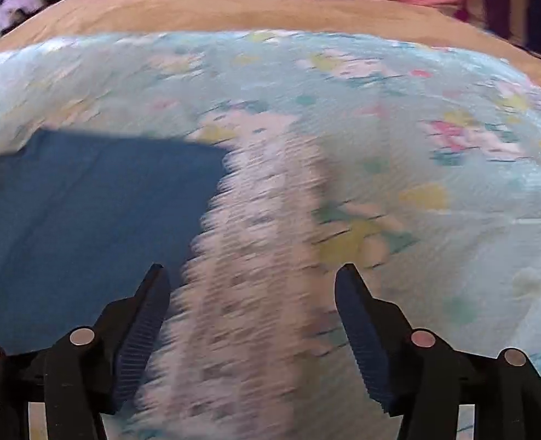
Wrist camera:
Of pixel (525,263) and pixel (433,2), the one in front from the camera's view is pixel (525,263).
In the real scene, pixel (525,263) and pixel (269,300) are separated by 17.5 centimetres, point to point.
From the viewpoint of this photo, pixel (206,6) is 63.1 centimetres away.
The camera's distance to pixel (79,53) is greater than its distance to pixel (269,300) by 31.0 centimetres.
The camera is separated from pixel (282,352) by 15.9 centimetres.
